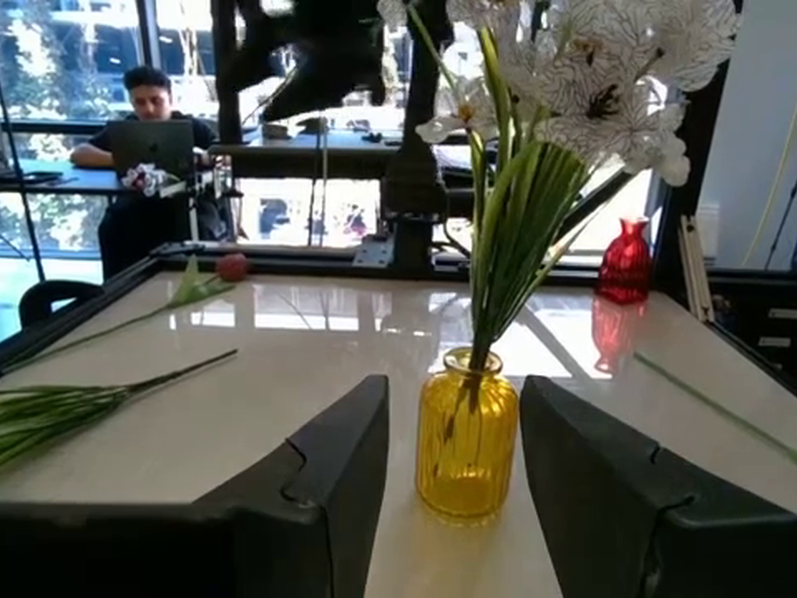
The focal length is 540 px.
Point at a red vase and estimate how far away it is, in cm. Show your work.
Location: (625, 274)
Edge pixels: (621, 303), (630, 217)
Apparent span = sqrt((630 - 621)**2 + (303 - 217)**2) = 86 px
Real span ~ 12.1 cm
Depth = focal length * real span / apparent span = 540 * 12.1 / 86 = 76.0 cm
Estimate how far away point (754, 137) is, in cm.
334.7
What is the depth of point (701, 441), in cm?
43.9
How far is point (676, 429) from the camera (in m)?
0.454
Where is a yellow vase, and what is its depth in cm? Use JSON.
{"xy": [469, 399], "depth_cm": 32.3}
